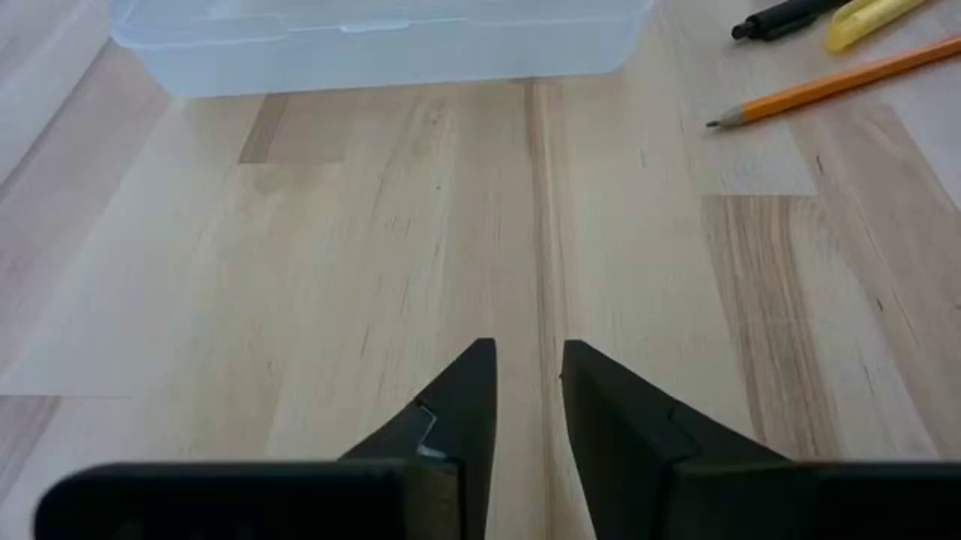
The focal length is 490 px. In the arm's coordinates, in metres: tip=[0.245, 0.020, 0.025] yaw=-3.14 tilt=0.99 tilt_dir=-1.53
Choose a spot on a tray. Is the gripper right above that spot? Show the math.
Tray: pixel (376, 36)
Spot straight below the gripper: (527, 415)
Offset right in the picture ≈ -0.057 m
Offset up in the picture ≈ 0.155 m
Picture right, in the arm's axes = (cos(yaw), sin(yaw)) = (cos(-3.14), sin(-3.14)) = (-1.000, -0.002)
Picture up, in the arm's axes = (-sin(yaw), cos(yaw)) = (0.002, -1.000)
Move = offset right * picture right + offset up * picture up = -0.057 * (-1.000, -0.002) + 0.155 * (0.002, -1.000) = (0.057, -0.155) m
New position = tip + move = (0.245, 0.020) + (0.057, -0.155) = (0.302, -0.135) m
Distance to move = sqrt(0.057^2 + (-0.155)^2) = 0.165 m
Lined up (within 0.02 m)? 0.165 >= 0.02, so no
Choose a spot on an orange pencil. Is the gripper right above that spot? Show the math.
Orange pencil: pixel (834, 83)
Spot straight below the gripper: (527, 415)
Offset right in the picture ≈ 0.133 m
Offset up in the picture ≈ 0.133 m
Picture right, in the arm's axes = (cos(yaw), sin(yaw)) = (cos(-3.14), sin(-3.14)) = (-1.000, -0.002)
Picture up, in the arm's axes = (-sin(yaw), cos(yaw)) = (0.002, -1.000)
Move = offset right * picture right + offset up * picture up = 0.133 * (-1.000, -0.002) + 0.133 * (0.002, -1.000) = (-0.133, -0.133) m
New position = tip + move = (0.245, 0.020) + (-0.133, -0.133) = (0.112, -0.113) m
Distance to move = sqrt((-0.133)^2 + (-0.133)^2) = 0.188 m
Lined up (within 0.02 m)? 0.188 >= 0.02, so no
